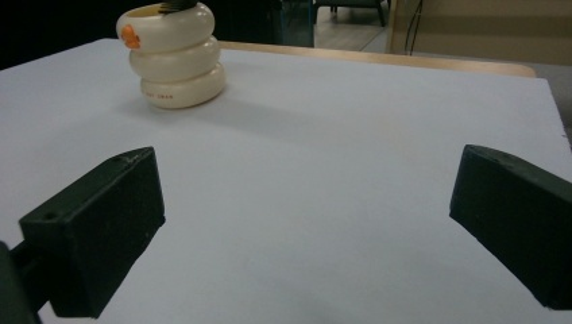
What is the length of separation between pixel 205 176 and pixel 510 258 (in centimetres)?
21.0

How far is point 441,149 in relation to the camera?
0.792 ft

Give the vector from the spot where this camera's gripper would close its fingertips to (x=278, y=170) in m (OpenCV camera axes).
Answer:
(-0.015, 0.001, 0.127)

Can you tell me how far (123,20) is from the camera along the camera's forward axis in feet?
0.966

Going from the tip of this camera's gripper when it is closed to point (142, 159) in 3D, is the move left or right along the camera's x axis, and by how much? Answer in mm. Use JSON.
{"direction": "left", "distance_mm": 49}

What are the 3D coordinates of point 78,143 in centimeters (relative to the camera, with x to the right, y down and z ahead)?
(-21.4, -1.8, 30.1)

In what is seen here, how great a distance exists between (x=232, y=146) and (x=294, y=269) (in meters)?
0.140

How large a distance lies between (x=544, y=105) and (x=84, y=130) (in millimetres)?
474

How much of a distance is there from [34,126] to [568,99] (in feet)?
5.683

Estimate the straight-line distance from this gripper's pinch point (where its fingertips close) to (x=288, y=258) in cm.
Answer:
8.0

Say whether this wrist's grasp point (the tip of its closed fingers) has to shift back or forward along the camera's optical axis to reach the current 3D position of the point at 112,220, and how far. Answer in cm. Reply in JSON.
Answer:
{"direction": "back", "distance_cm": 4.4}

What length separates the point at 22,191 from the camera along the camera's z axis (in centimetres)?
24.7

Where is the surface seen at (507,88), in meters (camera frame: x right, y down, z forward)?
(0.239, -0.079, 0.313)

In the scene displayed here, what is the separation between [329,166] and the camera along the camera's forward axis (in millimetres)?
237

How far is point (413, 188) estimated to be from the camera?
20.9cm

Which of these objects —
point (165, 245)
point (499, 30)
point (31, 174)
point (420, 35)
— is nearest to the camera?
point (165, 245)

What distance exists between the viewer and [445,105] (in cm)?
29.6

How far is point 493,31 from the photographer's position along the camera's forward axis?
1.195 meters

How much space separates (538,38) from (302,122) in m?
1.341

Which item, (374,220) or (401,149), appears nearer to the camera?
(374,220)

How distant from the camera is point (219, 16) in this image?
55.71 inches

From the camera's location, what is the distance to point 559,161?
8.57 inches

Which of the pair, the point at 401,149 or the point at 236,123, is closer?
the point at 401,149

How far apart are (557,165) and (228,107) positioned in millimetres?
300

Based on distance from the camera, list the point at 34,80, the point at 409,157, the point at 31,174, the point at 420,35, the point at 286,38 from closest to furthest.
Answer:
the point at 409,157 < the point at 31,174 < the point at 34,80 < the point at 420,35 < the point at 286,38

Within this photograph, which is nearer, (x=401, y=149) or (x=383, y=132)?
(x=401, y=149)

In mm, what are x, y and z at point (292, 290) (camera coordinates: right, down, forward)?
(3, 69, 157)
